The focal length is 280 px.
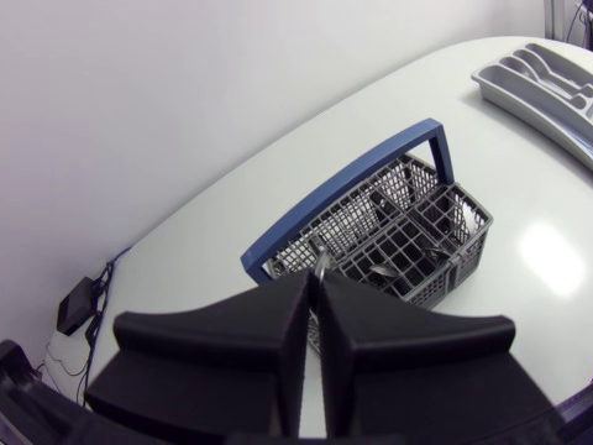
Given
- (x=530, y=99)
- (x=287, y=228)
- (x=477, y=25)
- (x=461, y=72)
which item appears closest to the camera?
(x=287, y=228)

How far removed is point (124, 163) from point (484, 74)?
2.780ft

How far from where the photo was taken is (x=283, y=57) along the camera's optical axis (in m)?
0.55

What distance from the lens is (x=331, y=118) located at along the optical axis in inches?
24.97

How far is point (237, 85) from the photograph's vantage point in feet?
1.85

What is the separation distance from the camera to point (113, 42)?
15.25 inches

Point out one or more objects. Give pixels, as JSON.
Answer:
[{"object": "light grey drawer organizer", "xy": [557, 97]}]

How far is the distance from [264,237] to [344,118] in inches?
19.19

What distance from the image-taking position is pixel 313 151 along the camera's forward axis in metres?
0.59

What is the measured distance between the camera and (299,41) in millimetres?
533

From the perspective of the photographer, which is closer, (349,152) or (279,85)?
(349,152)

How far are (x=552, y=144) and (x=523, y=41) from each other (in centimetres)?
47.2

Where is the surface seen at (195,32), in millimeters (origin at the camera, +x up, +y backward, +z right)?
(379, -448, -213)

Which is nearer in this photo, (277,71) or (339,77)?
(277,71)

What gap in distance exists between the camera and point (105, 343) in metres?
0.57

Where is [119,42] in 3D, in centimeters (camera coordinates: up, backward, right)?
(35.0, -39.4, -36.9)

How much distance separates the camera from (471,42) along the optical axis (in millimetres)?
578

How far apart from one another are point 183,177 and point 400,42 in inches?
26.73
